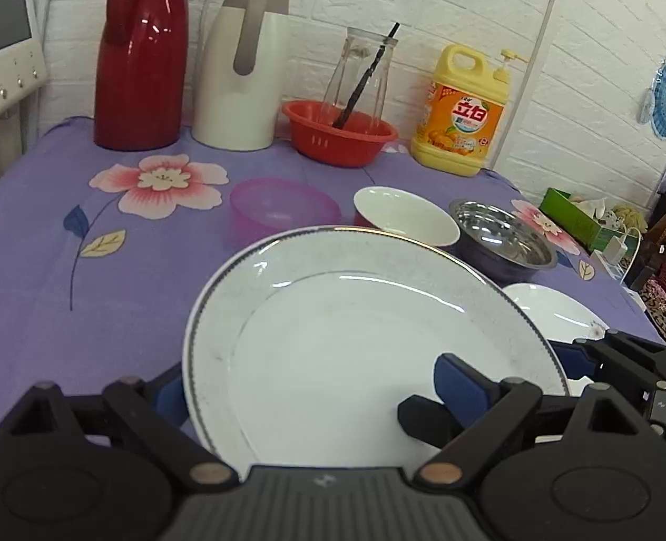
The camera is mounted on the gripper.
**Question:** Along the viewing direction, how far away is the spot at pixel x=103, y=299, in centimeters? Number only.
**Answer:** 24.8

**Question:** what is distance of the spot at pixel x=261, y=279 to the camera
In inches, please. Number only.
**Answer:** 6.6

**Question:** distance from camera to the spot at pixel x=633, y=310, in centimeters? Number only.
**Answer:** 45.0

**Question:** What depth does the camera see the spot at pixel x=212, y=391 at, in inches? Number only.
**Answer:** 4.7

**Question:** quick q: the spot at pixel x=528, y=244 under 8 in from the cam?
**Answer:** No.

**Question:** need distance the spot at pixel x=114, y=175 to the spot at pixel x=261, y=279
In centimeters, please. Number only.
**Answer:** 33.0

